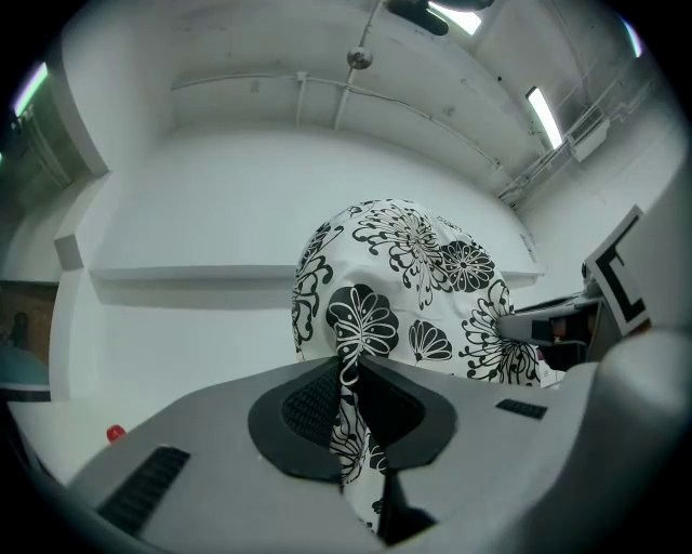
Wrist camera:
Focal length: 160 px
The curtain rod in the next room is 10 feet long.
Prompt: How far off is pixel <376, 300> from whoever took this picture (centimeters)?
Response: 11.7

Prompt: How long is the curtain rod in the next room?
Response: 10 feet

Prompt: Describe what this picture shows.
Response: A fisheye view from a gripper shows its grey and black jaws holding a white cloth with a black floral pattern in a white-walled room.

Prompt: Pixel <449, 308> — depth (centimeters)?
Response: 15.0

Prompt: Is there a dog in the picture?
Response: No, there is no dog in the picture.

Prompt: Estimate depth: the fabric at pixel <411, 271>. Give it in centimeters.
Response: 13.4

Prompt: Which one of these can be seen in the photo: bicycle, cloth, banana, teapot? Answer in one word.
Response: Cloth

